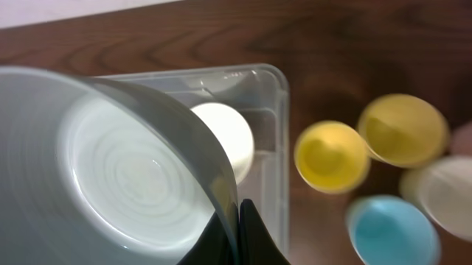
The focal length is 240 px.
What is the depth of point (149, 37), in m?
0.451
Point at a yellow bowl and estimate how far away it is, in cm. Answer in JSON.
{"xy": [332, 153], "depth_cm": 31.5}
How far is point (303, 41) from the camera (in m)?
0.376
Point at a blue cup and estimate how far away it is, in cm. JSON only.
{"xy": [392, 232], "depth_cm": 27.3}
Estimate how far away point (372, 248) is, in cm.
27.4
